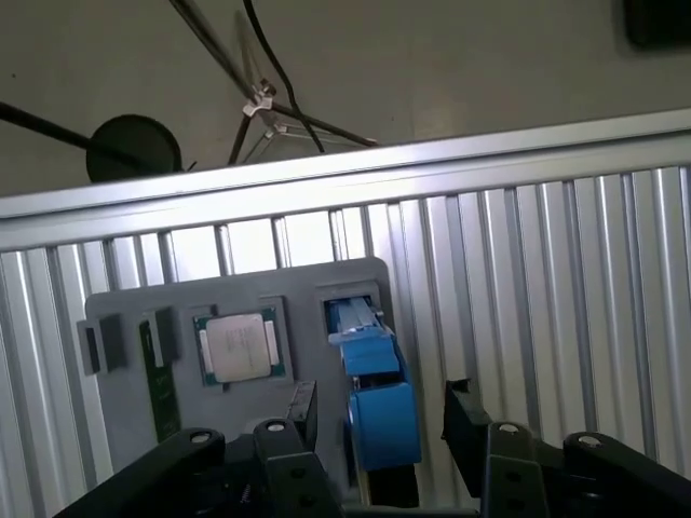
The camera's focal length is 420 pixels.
- Which is more close to camera, the surface at (394, 350) or the small square chip at pixel (239, 345)?
- The surface at (394, 350).
- Give me the depth of the surface at (55, 298).
- 29.1 centimeters.
- Depth estimate for the green memory stick at pixel (163, 394), please.
- 27.1 centimeters.
- please estimate depth for the surface at (216, 114)
- 108.7 centimeters.
- Using depth, how far is the green memory stick at pixel (163, 394) from the surface at (523, 254)?
- 25.7 centimeters.
